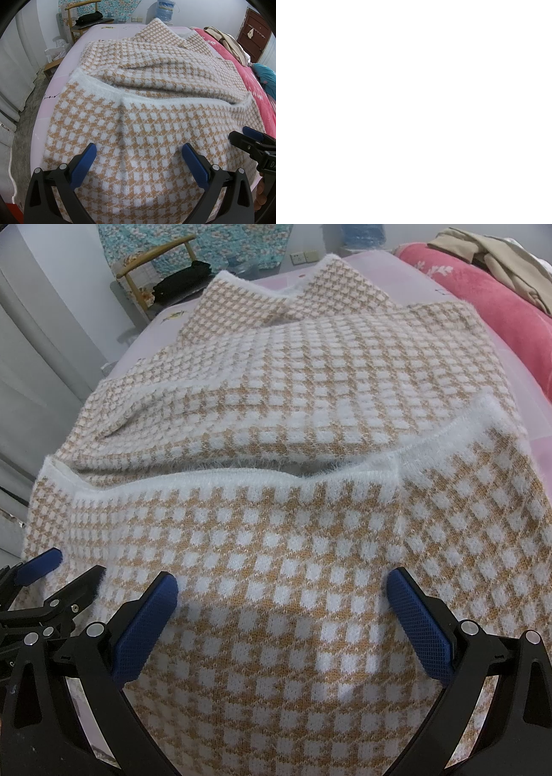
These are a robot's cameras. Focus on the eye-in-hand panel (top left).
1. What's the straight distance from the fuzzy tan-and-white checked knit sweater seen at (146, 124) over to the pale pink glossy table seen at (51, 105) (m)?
0.162 m.
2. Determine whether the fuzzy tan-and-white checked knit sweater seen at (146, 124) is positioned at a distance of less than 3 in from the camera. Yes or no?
No.
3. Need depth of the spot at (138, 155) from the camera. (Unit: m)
0.095 m.
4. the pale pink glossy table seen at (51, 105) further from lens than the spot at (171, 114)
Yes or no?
Yes.
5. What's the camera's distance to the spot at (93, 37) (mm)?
268 mm.
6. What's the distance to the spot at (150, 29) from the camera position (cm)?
22.0 cm.
